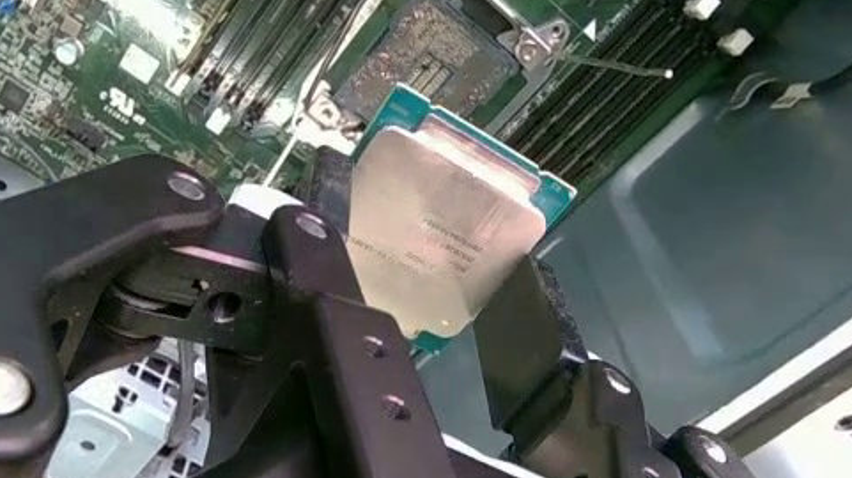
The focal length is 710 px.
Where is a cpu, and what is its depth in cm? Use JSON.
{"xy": [447, 229], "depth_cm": 14.7}
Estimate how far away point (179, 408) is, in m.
0.295
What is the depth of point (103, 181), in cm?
9.6
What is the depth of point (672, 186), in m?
0.276
